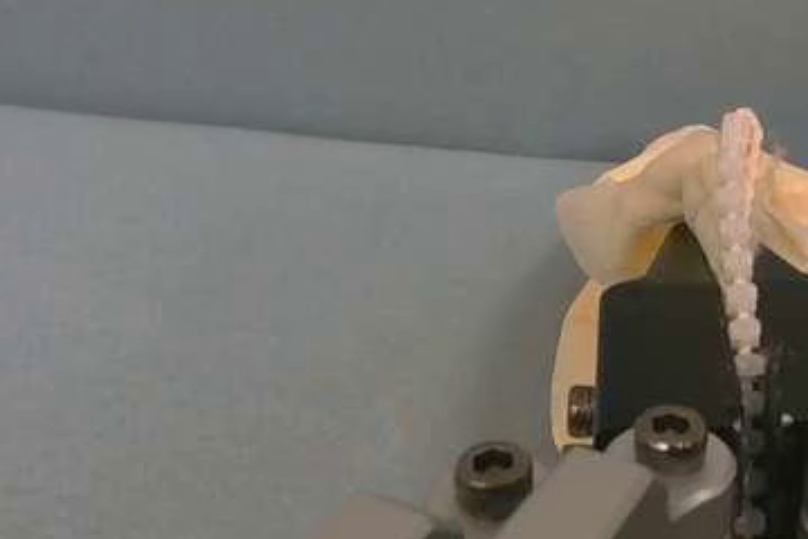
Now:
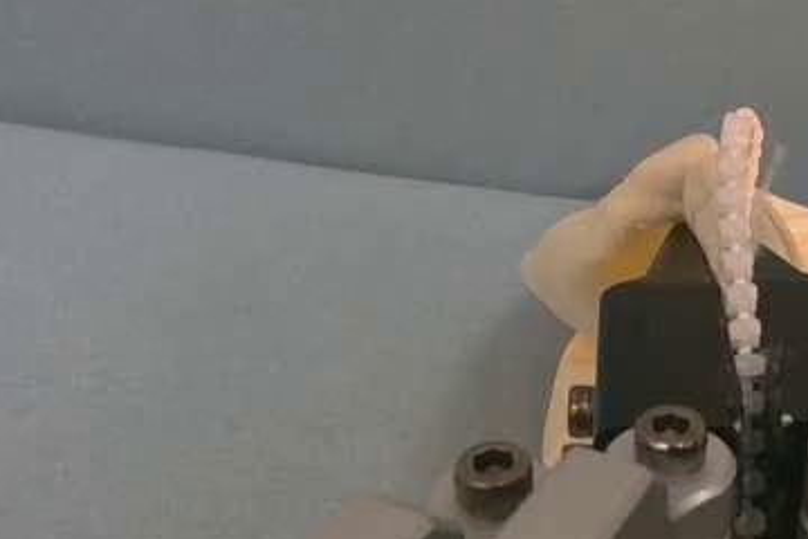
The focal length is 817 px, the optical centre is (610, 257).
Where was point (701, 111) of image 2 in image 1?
[700, 65]
